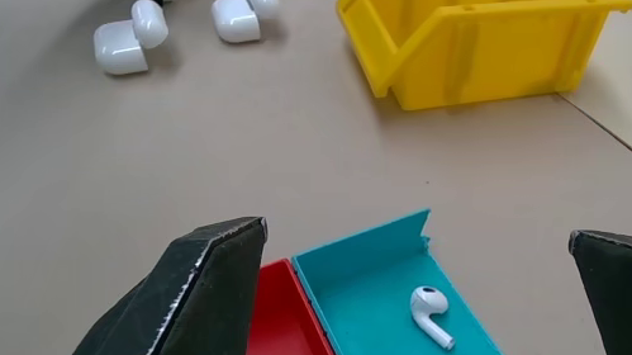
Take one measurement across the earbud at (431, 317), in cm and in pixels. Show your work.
True size ≈ 2.5 cm
Edge pixels: (426, 287), (435, 341)
Size in pixels = √((435 - 426)² + (341 - 287)²) = 55 px
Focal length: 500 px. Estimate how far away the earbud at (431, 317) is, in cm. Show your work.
Distance from the camera = focal length · true size / size in pixels = 500 · 2.5 / 55 = 22.7 cm
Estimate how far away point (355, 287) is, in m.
0.24
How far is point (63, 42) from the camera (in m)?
0.37
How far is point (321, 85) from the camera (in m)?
0.36
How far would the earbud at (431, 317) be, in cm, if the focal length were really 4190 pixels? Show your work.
Distance from the camera = focal length · true size / size in pixels = 4190 · 2.5 / 55 = 190.5 cm
